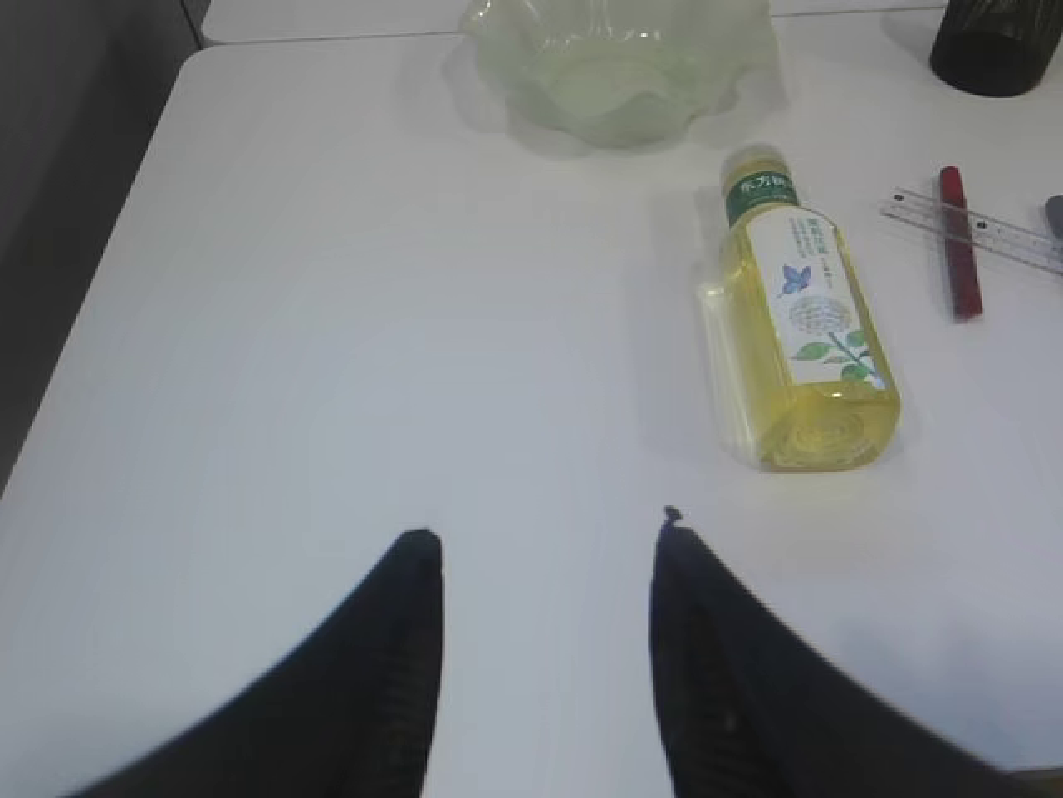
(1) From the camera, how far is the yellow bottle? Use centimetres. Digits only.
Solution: 38.9
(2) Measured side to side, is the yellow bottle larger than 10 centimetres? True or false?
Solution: false
